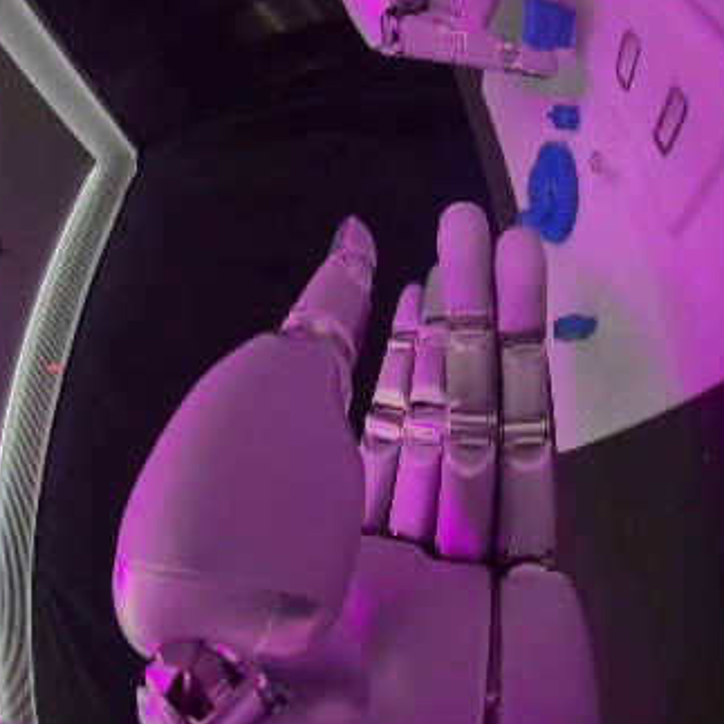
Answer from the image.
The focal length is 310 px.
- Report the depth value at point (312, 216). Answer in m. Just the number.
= 0.876
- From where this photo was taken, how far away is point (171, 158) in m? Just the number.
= 1.282
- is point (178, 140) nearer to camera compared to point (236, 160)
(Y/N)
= N
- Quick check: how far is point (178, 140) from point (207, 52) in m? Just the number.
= 0.470
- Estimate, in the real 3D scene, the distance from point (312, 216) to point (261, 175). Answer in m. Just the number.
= 0.320
